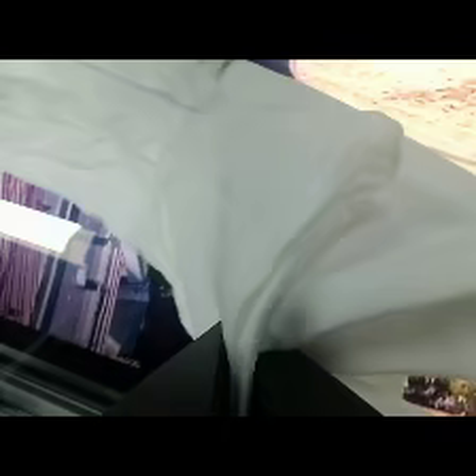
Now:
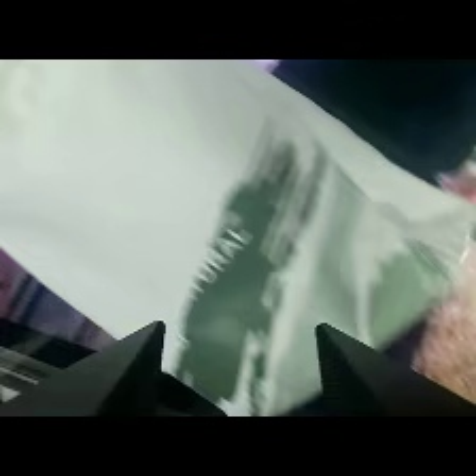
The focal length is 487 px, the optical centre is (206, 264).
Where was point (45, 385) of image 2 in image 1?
on the gripper
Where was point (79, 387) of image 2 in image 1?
on the gripper
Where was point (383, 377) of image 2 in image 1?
on the gripper
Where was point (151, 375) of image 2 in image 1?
on the gripper
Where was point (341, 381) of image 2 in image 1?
on the gripper
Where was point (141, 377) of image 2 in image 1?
on the gripper
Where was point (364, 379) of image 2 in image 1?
on the gripper
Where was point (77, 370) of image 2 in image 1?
on the gripper
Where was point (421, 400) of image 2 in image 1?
on the gripper
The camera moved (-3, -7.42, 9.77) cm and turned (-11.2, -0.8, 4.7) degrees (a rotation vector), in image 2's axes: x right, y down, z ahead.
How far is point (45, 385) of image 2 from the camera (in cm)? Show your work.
Match in image 1: it moves with the camera, so can't triangulate
Estimated depth ≈ 11.2 cm
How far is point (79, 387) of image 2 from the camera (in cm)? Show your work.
Match in image 1: it moves with the camera, so can't triangulate
Estimated depth ≈ 11.1 cm
